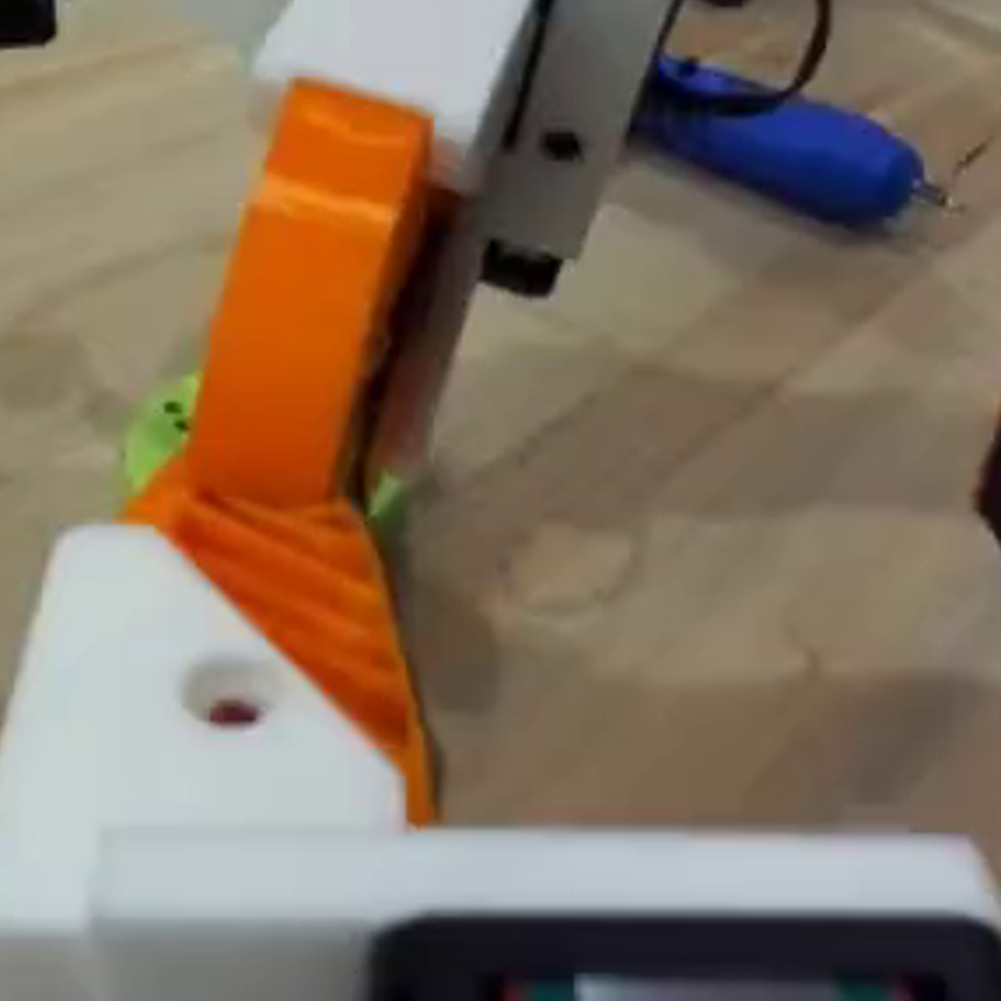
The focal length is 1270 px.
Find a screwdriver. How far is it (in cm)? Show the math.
Position in the image: (792, 145)
Endpoints: (783, 200), (815, 103)
Size in pixels = √((815 - 783)² + (200 - 103)²) = 102 px
True size ≈ 4.5 cm
Distance = focal length × true size / size in pixels = 1270 × 4.5 / 102 = 56.0 cm
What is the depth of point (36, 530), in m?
0.383
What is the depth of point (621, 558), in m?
0.403
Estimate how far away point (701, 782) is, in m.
0.342
